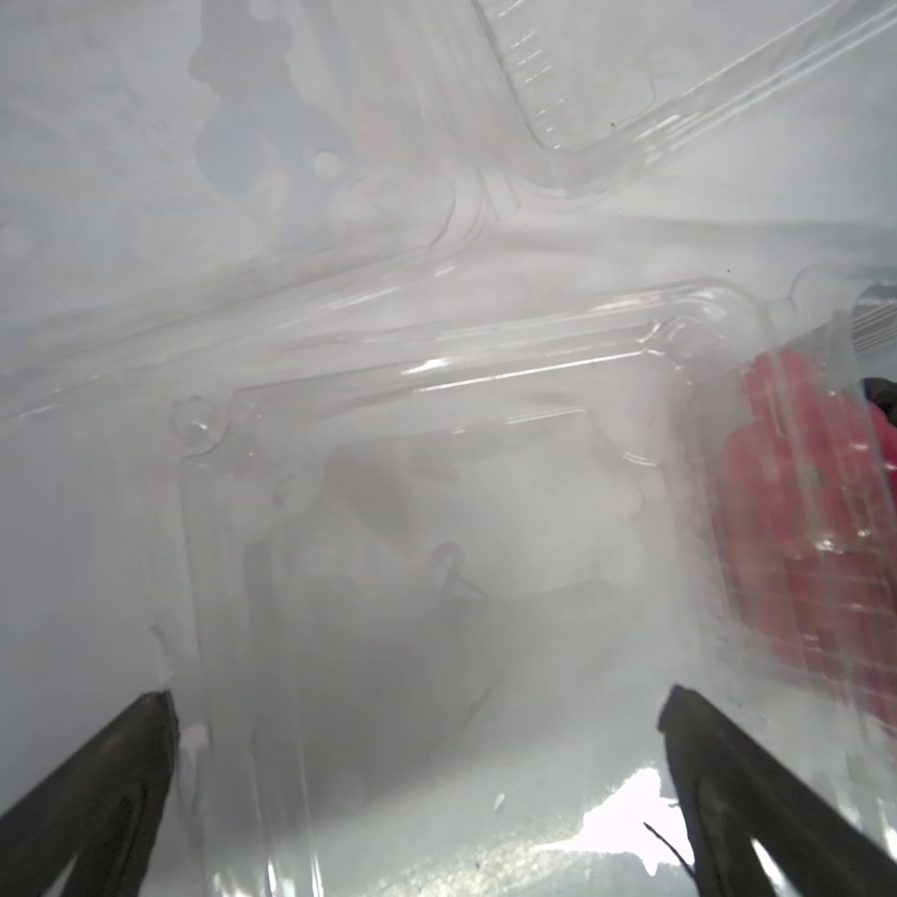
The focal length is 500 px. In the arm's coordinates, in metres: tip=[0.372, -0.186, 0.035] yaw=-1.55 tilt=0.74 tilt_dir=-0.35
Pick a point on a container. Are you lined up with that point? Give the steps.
Container: at (471, 518)
Where the gripper would land if lowered straight down: (390, 688)
Gap right in the picture ≈ 0.022 m
Gap up in the picture ≈ 0.038 m
Picture right, in the arm's axes = (cos(yaw), sin(yaw)) = (cos(-1.55), sin(-1.55)) = (0.021, -1.000)
Picture up, in the arm's axes = (-sin(yaw), cos(yaw)) = (1.000, 0.021)
Move = gap right × picture right + gap up × picture up = 0.022 × (0.021, -1.000) + 0.038 × (1.000, 0.021) = (0.038, -0.021) m
New position = tip + move = (0.372, -0.186) + (0.038, -0.021) = (0.410, -0.207) m
Distance to move = √(0.038² + (-0.021)²) = 0.043 m
Lined up (within 0.02 m)? 0.043 ≥ 0.02, so no
